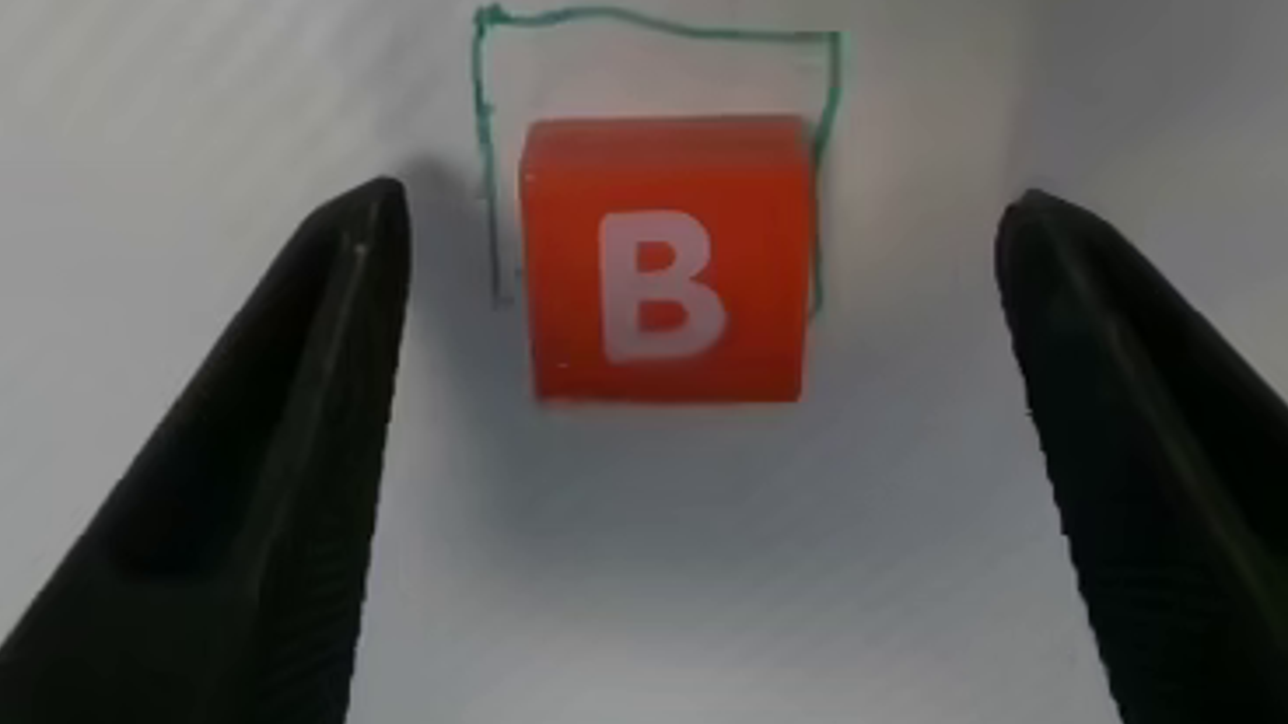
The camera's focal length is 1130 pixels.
Measured across, the block comes to 3.0cm.
The camera sees the block at a depth of 11.7cm.
